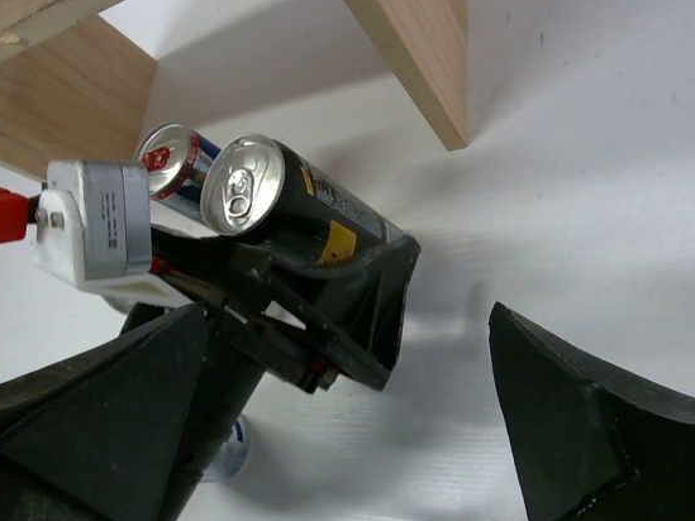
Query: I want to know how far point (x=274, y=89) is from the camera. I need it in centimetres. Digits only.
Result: 47.3
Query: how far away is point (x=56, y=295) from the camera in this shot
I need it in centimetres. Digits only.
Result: 54.6
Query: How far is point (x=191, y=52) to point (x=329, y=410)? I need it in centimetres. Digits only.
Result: 43.0
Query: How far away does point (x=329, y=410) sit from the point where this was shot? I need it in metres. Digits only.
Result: 0.347
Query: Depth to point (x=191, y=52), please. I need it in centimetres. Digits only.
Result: 55.9
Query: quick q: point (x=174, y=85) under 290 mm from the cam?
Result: no
